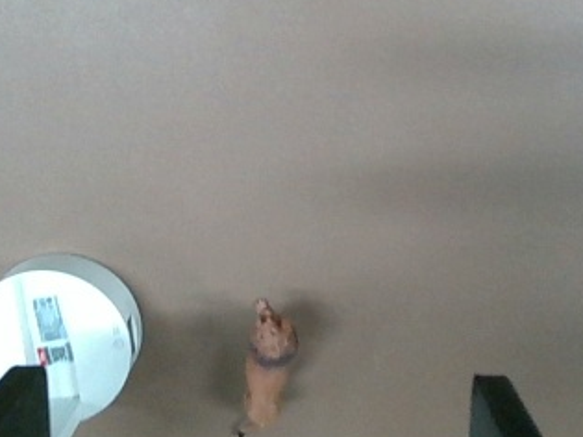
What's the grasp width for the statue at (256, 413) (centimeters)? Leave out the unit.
3

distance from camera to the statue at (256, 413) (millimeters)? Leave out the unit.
501

